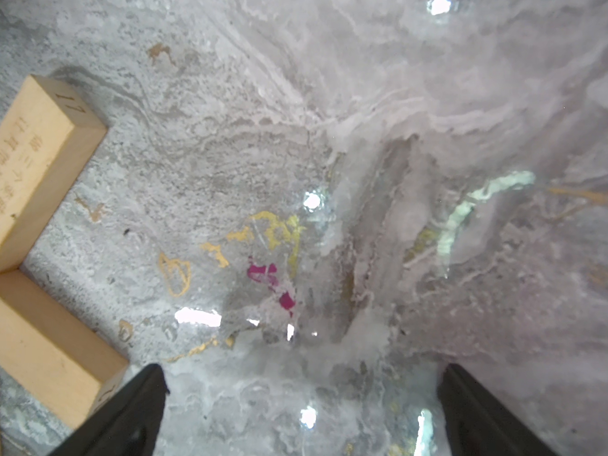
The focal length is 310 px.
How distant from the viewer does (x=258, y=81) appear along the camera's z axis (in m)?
0.098

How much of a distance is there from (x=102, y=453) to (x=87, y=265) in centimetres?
7.8

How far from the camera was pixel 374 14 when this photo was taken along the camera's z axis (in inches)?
3.46

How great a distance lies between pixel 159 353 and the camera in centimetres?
12.4

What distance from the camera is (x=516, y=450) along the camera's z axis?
67mm

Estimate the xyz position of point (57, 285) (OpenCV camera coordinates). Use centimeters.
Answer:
(-10.6, 2.3, 13.1)

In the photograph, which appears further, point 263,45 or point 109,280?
point 109,280

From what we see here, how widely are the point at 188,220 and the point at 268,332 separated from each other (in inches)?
1.87

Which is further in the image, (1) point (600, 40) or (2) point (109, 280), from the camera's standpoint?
(2) point (109, 280)

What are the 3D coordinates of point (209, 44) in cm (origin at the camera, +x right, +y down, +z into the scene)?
(-3.2, -5.8, 9.9)

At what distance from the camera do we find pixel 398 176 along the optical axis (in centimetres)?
9.4

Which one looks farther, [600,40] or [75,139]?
[75,139]

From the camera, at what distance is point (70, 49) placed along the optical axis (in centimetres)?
11.1

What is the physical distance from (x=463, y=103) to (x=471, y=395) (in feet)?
0.241

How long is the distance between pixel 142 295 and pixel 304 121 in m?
0.089

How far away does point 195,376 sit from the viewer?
0.122m

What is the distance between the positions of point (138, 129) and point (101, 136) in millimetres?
15

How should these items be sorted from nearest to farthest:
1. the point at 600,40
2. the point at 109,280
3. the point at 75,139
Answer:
1. the point at 600,40
2. the point at 75,139
3. the point at 109,280

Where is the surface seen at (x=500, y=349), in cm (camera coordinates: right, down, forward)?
(5.9, 3.4, 9.6)

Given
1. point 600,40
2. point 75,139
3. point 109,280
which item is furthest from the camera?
point 109,280

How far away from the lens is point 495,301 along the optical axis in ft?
0.310

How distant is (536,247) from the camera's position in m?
0.090

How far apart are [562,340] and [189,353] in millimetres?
123
